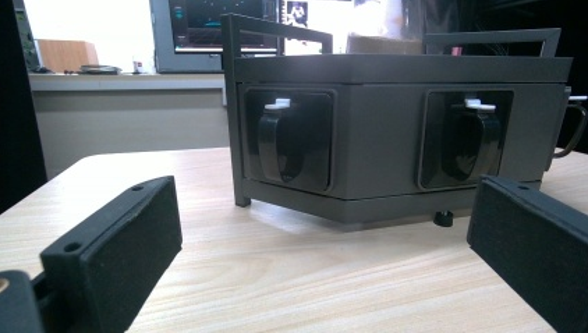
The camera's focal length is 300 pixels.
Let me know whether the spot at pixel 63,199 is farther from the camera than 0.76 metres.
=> No
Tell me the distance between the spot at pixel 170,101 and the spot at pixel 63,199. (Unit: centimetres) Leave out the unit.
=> 127.3
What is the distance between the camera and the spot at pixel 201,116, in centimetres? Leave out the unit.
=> 154.5
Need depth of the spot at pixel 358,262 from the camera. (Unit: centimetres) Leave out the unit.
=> 20.6
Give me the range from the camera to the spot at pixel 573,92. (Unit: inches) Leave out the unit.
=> 45.2
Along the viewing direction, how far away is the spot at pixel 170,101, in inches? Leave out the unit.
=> 58.2
